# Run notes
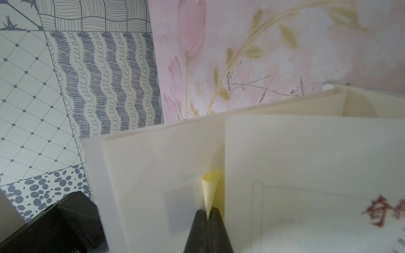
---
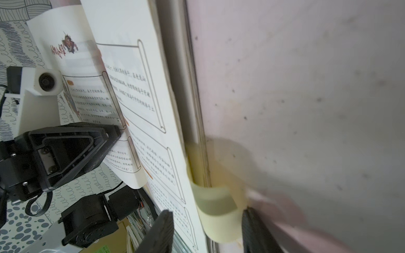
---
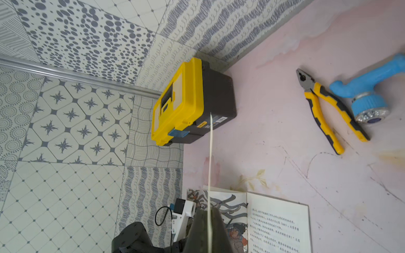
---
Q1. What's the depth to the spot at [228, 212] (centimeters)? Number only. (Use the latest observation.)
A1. 49.2

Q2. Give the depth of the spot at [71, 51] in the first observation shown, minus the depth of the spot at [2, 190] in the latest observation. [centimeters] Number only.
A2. -12.3

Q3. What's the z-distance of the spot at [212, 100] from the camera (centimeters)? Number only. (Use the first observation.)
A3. 28.8

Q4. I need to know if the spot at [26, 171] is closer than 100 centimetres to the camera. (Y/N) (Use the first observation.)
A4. Y

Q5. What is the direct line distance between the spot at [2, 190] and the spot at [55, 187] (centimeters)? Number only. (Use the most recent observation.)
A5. 13.2

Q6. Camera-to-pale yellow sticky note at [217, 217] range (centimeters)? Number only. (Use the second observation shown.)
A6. 9.5

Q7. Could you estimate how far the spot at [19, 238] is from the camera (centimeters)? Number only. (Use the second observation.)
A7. 58.8

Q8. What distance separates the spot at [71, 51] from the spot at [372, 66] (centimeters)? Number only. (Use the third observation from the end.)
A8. 59.6

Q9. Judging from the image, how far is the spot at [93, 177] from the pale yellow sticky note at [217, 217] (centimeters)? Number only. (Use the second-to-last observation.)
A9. 74.7

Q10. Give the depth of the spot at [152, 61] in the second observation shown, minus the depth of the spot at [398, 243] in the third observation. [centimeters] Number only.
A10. -13.9

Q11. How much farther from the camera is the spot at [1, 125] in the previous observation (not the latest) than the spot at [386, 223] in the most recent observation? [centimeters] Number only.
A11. 26.1

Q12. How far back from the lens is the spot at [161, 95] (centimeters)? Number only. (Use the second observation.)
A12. 10.0

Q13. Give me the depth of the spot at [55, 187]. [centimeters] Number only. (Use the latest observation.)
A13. 65.1

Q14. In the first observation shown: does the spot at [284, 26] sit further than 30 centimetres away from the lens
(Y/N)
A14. N

